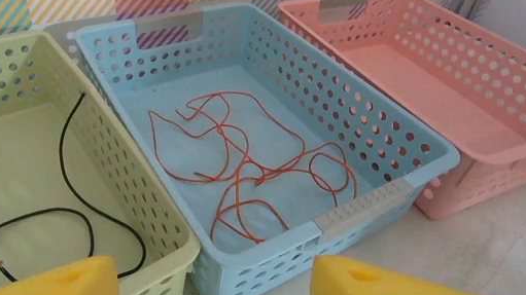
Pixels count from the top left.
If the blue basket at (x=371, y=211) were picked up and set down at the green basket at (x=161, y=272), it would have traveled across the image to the left.
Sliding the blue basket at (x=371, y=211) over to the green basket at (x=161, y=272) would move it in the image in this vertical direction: down.
